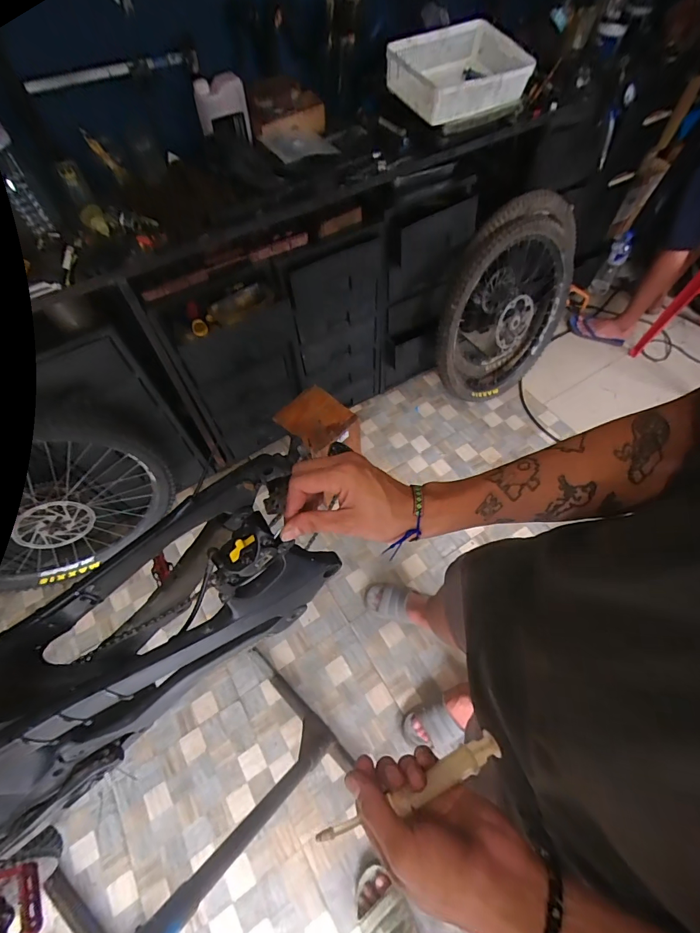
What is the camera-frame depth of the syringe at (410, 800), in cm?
34.0
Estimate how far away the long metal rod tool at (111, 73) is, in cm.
86.6
